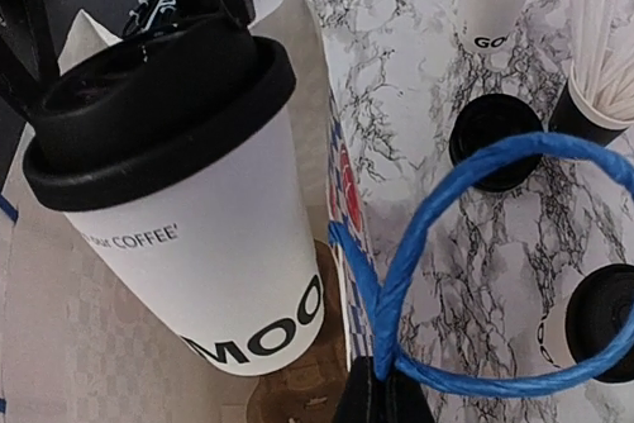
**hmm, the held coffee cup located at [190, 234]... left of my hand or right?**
left

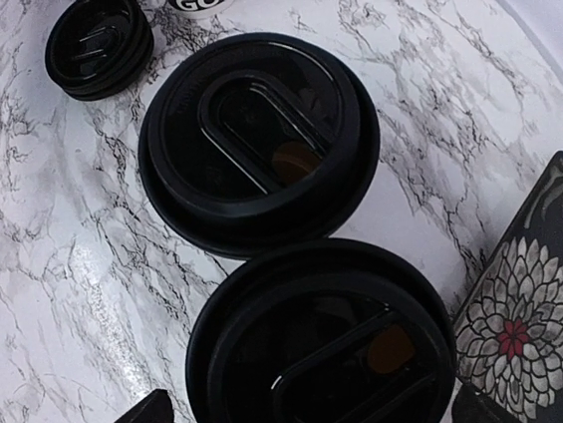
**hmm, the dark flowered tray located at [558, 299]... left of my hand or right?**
right

